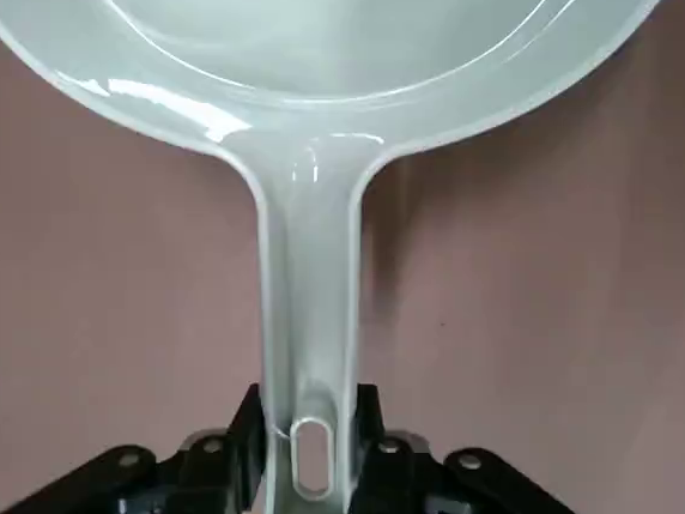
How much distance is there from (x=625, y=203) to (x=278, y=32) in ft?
0.520

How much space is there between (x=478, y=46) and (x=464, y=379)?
0.504 feet

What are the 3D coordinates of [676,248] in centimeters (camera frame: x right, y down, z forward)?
(14.7, -0.4, 20.3)

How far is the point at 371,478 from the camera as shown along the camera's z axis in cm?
9.4

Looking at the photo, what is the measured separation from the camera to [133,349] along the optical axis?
0.790 feet

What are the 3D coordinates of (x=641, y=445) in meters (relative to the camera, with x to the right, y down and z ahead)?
(0.155, 0.098, 0.240)

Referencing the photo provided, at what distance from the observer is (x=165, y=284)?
0.744ft

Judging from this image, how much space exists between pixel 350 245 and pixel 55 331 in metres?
0.185

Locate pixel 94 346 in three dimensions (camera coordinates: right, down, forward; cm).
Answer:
(-13.1, 4.7, 24.2)

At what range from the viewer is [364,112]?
0.161m

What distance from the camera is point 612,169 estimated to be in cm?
19.4

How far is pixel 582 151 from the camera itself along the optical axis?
0.631 feet

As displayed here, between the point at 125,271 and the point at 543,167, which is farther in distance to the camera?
the point at 125,271

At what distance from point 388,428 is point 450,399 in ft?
0.120

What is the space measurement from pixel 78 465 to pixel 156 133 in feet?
0.764

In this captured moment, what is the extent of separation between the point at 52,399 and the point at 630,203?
309mm

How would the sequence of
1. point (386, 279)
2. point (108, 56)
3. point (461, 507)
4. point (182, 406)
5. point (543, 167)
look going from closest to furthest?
point (461, 507) → point (108, 56) → point (543, 167) → point (386, 279) → point (182, 406)

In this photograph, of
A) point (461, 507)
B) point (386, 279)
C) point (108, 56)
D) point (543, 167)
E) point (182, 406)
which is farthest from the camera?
point (182, 406)

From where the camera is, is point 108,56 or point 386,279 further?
point 386,279

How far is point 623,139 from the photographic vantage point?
190mm

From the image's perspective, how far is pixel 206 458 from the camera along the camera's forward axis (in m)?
0.103

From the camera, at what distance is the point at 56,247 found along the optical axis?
22.4 cm

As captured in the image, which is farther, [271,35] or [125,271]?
[125,271]
